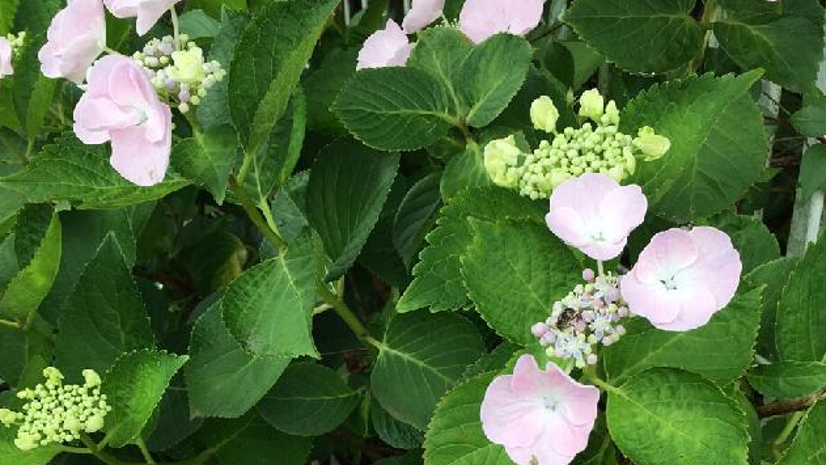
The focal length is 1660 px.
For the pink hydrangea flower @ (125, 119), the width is 5 cm.
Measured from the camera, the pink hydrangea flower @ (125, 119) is 91 cm away.
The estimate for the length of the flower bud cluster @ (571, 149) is 10 cm.
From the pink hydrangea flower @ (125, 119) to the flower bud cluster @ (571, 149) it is 24 cm.
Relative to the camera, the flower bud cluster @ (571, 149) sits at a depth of 90 cm.
